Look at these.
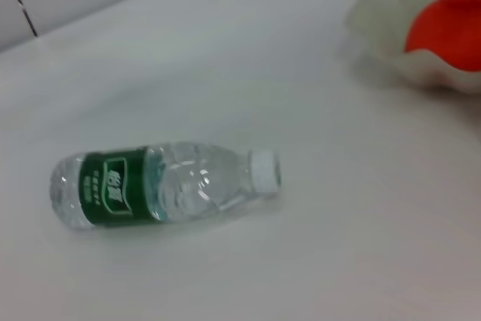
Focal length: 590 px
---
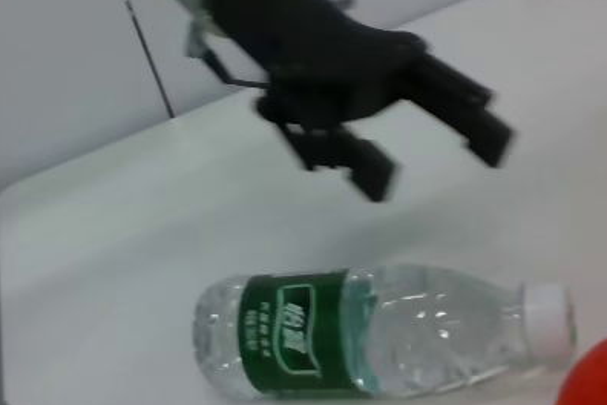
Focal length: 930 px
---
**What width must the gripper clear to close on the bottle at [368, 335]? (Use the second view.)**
61 mm

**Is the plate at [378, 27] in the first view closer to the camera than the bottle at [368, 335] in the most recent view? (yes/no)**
No

